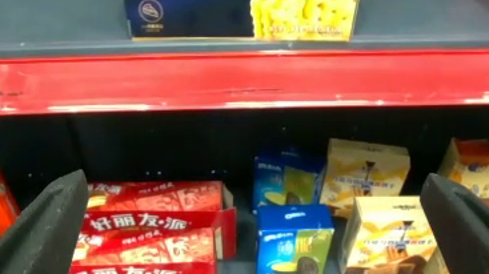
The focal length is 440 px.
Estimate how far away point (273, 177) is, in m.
0.678
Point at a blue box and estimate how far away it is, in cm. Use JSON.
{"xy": [296, 225], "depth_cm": 56.9}
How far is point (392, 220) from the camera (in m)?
0.577
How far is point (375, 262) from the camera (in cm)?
64.3
